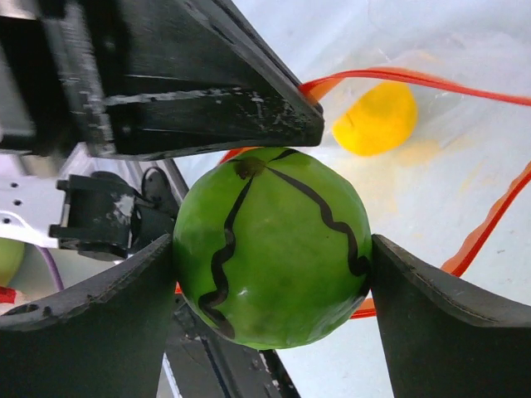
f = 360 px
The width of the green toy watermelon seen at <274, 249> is 2.8 in.
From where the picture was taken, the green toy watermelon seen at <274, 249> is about 4.4 in away.
